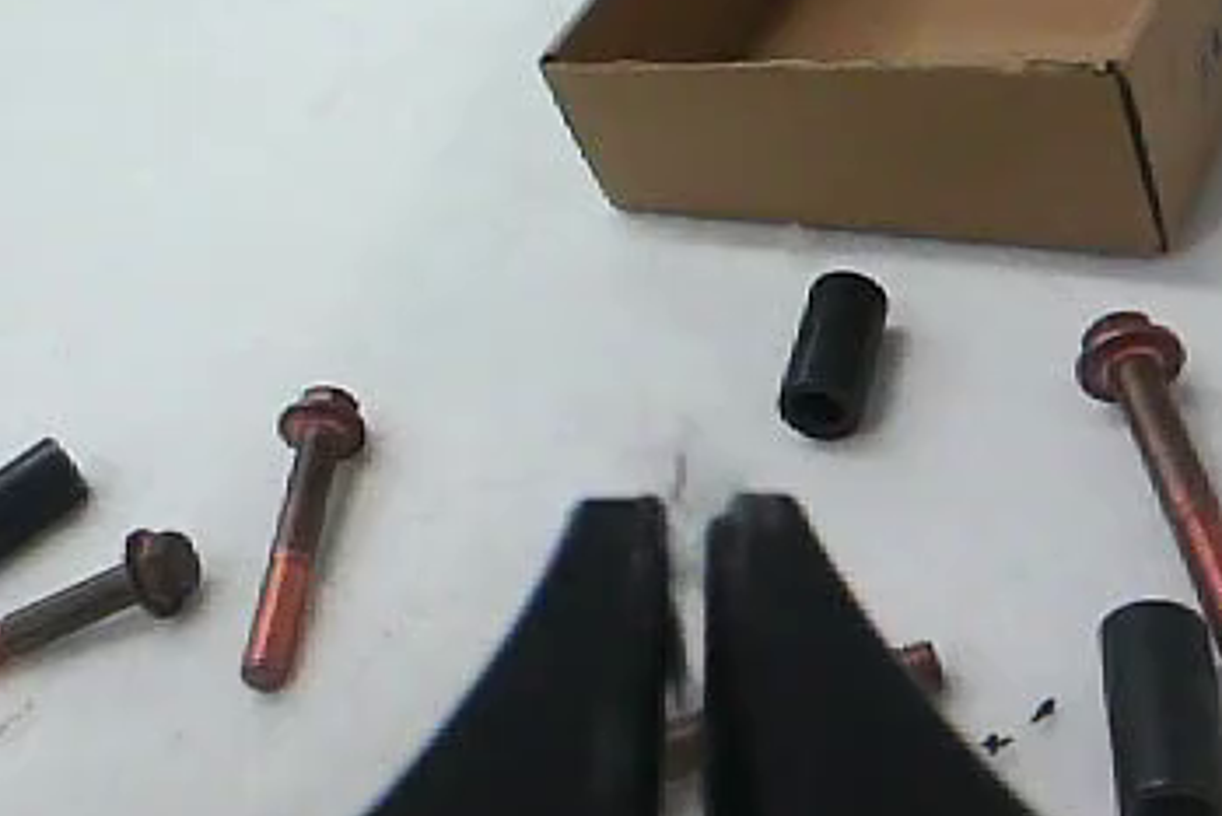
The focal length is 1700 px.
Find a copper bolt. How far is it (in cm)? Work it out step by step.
Location: (320, 422)
Edge pixels: (244, 678), (334, 390)
Span in the image = √((334 − 244)² + (678 − 390)²) = 302 px
Actual span ≈ 7.0 cm
Distance from the camera = focal length × actual span ÷ span in the image = 1700 × 7.0 ÷ 302 = 39.4 cm
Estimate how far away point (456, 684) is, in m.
0.335
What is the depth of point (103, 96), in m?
0.603
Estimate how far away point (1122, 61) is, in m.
0.333
